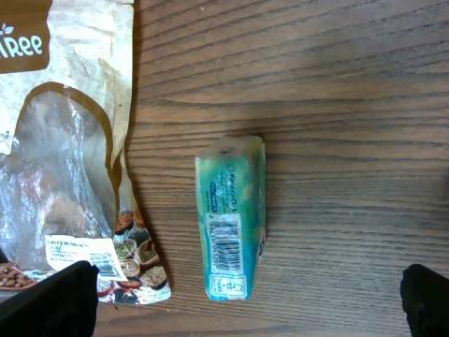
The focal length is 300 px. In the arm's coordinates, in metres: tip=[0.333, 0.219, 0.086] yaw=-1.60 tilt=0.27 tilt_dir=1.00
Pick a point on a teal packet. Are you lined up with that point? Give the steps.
Teal packet: pixel (232, 162)
Going straight down, the gripper lands at: (294, 183)
Gap right in the picture ≈ -0.022 m
Gap up in the picture ≈ 0.025 m
Picture right, in the arm's axes = (cos(yaw), sin(yaw)) = (cos(-1.60), sin(-1.60)) = (-0.029, -1.000)
Picture up, in the arm's axes = (-sin(yaw), cos(yaw)) = (1.000, -0.029)
Move = gap right · picture right + gap up · picture up = -0.022 · (-0.029, -1.000) + 0.025 · (1.000, -0.029) = (0.026, 0.021) m
New position = tip + move = (0.333, 0.219) + (0.026, 0.021) = (0.359, 0.240) m
Length of the move = √(0.026² + 0.021²) = 0.033 m
Lined up (within 0.02 m)? 0.033 ≥ 0.02, so no
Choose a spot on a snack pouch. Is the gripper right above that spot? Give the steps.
Snack pouch: pixel (47, 48)
Going straight down, the gripper lands at: (294, 183)
Gap right in the picture ≈ -0.136 m
Gap up in the picture ≈ 0.076 m
Picture right, in the arm's axes = (cos(yaw), sin(yaw)) = (cos(-1.60), sin(-1.60)) = (-0.029, -1.000)
Picture up, in the arm's axes = (-sin(yaw), cos(yaw)) = (1.000, -0.029)
Move = gap right · picture right + gap up · picture up = -0.136 · (-0.029, -1.000) + 0.076 · (1.000, -0.029) = (0.080, 0.134) m
New position = tip + move = (0.333, 0.219) + (0.080, 0.134) = (0.413, 0.353) m
Length of the move = √(0.080² + 0.134²) = 0.156 m
Lined up (within 0.02 m)? 0.156 ≥ 0.02, so no
